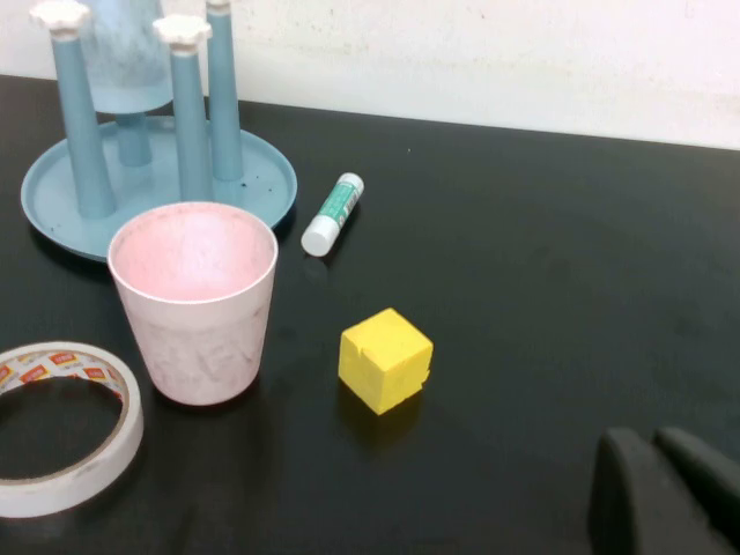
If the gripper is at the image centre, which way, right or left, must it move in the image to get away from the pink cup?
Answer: Right
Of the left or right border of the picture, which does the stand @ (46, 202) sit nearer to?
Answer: Left
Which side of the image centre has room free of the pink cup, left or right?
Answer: Right
